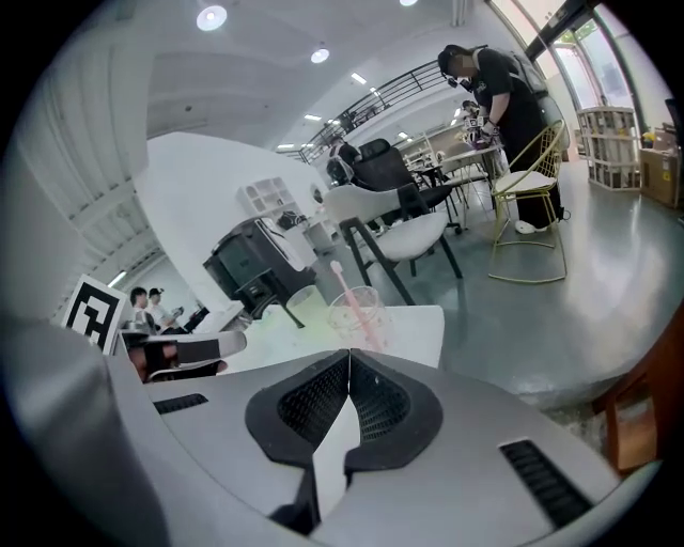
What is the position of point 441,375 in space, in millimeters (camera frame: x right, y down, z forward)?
(49, 53, 70)

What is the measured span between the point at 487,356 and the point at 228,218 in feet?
10.429

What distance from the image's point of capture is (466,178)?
109.8 centimetres

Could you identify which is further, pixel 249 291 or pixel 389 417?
pixel 249 291

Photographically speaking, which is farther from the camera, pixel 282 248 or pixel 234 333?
pixel 282 248

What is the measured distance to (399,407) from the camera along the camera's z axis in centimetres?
5.9

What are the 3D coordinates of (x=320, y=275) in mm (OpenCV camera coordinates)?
(-397, 23, 2195)

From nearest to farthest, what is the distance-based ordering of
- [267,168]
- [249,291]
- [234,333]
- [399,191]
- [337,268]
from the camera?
[234,333]
[337,268]
[399,191]
[249,291]
[267,168]

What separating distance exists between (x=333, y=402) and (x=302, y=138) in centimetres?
640.8

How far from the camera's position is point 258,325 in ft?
1.868

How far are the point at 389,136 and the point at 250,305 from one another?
19.339 ft

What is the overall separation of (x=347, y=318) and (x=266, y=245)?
156.8 cm

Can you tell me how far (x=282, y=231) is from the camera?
2.524 m

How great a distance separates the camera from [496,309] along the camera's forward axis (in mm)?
596

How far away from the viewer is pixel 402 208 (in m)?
0.895

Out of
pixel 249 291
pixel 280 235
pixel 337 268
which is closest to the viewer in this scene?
pixel 337 268

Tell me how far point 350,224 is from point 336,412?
1.910ft

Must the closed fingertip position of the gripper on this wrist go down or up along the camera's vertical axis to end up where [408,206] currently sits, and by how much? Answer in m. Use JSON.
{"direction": "up", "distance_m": 0.444}

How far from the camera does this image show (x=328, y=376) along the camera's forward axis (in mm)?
82

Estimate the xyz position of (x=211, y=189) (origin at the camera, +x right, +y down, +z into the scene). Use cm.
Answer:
(-217.2, -132.2, 191.8)

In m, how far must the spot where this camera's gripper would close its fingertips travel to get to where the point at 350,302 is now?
0.163

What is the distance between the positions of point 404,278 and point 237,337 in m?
1.161

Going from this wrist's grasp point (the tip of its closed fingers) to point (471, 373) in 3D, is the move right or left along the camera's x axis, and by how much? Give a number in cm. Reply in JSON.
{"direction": "right", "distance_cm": 46.6}

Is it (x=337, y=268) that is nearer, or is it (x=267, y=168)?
(x=337, y=268)

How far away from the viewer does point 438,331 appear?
8.83 inches

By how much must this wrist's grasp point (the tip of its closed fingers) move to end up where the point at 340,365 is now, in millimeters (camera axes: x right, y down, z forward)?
(2, 4, -14)

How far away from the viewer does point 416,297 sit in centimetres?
95.5
